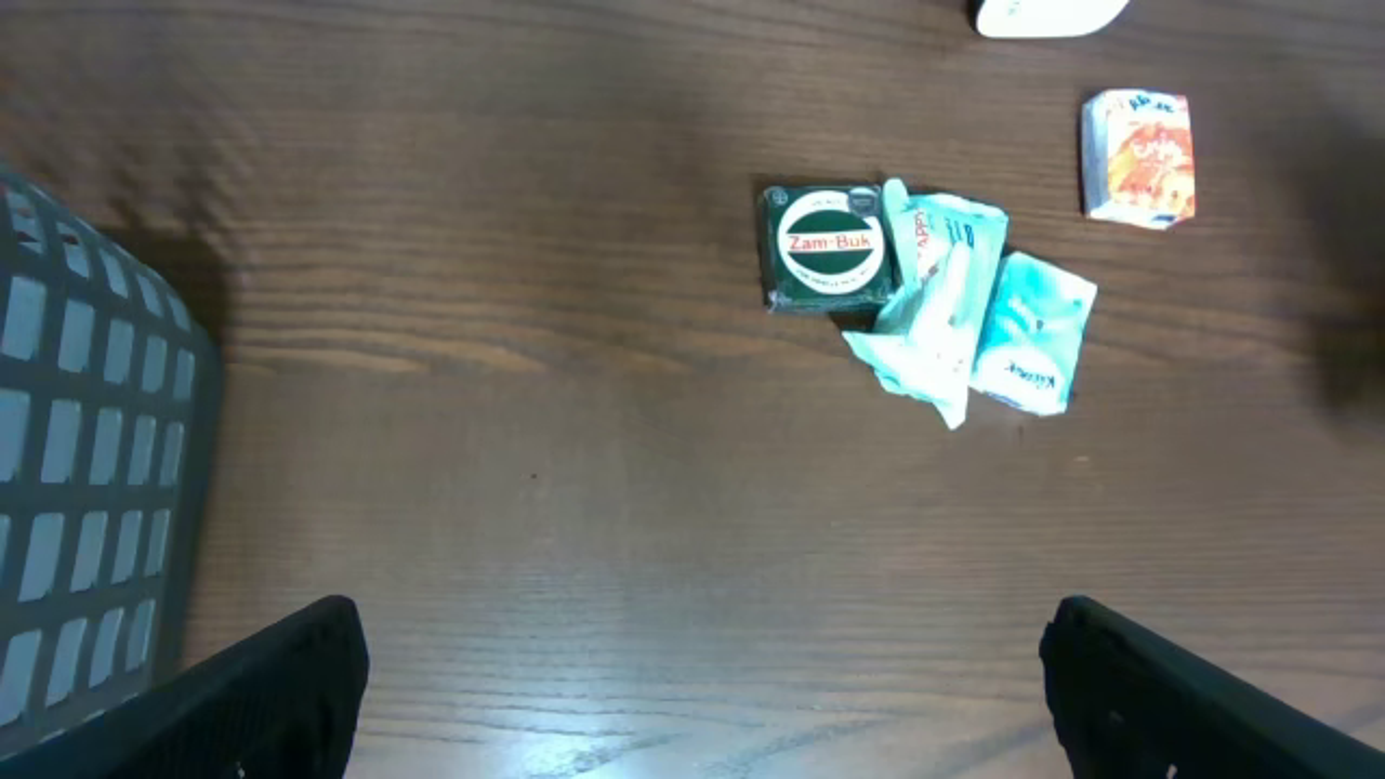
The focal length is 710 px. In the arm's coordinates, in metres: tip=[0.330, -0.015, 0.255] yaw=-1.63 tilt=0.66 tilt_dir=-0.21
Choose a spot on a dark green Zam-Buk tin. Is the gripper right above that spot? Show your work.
Dark green Zam-Buk tin: pixel (829, 269)
Where the gripper would land: (635, 558)
Gap right in the image: about 0.095 m
Gap up in the image: about 0.146 m
Image right, in the arm's axes = (cos(yaw), sin(yaw)) = (cos(-1.63), sin(-1.63)) = (-0.059, -0.998)
Image up, in the arm's axes = (-sin(yaw), cos(yaw)) = (0.998, -0.059)
Move = gap right * image right + gap up * image up = 0.095 * (-0.059, -0.998) + 0.146 * (0.998, -0.059) = (0.140, -0.103) m
Target = tip + move = (0.330, -0.015) + (0.140, -0.103) = (0.470, -0.118) m
Length of the move = sqrt(0.140^2 + (-0.103)^2) = 0.174 m
Lined up (within 0.02 m)? 0.174 >= 0.02, so no
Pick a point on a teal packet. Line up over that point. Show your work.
Teal packet: pixel (1041, 310)
Where the gripper would land: (635, 558)
Gap right in the image: about 0.206 m
Gap up in the image: about 0.127 m
Image right, in the arm's axes = (cos(yaw), sin(yaw)) = (cos(-1.63), sin(-1.63)) = (-0.059, -0.998)
Image up, in the arm's axes = (-sin(yaw), cos(yaw)) = (0.998, -0.059)
Move = gap right * image right + gap up * image up = 0.206 * (-0.059, -0.998) + 0.127 * (0.998, -0.059) = (0.115, -0.213) m
Target = tip + move = (0.330, -0.015) + (0.115, -0.213) = (0.445, -0.228) m
Length of the move = sqrt(0.115^2 + (-0.213)^2) = 0.242 m
Lined up already (within 0.02 m)? 0.242 >= 0.02, so no
